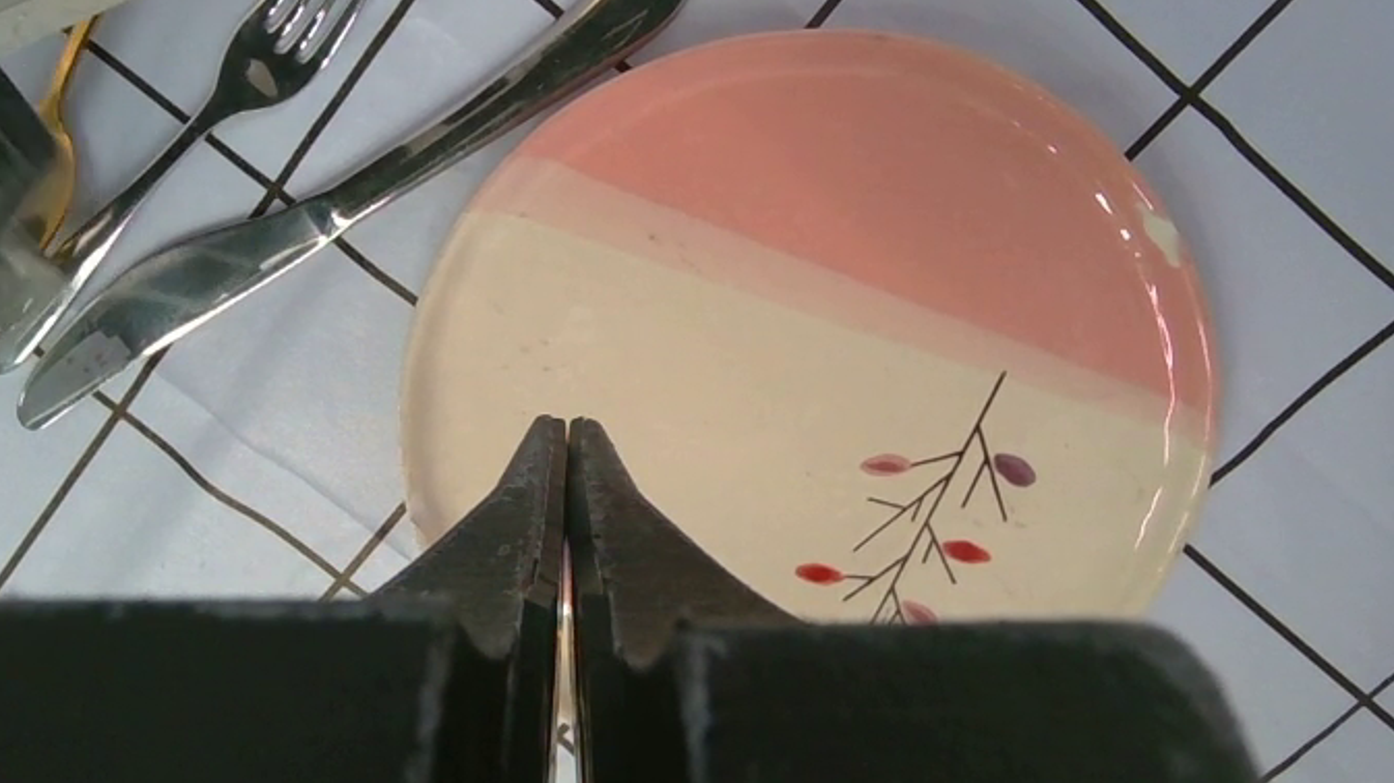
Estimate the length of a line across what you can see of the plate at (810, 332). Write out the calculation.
Physical span ~ 20.0 cm
Edge pixels: (446, 246), (1216, 398)
Apparent span = sqrt((1216 - 446)**2 + (398 - 246)**2) = 785 px
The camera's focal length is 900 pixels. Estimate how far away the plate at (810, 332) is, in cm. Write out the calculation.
Distance from the camera = focal length * physical span / apparent span = 900 * 20.0 / 785 = 22.9 cm
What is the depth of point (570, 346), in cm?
23.7
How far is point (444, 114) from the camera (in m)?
0.231
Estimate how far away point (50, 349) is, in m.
0.253
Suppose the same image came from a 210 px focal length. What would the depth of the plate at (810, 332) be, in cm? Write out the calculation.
Distance from the camera = focal length * physical span / apparent span = 210 * 20.0 / 785 = 5.4 cm
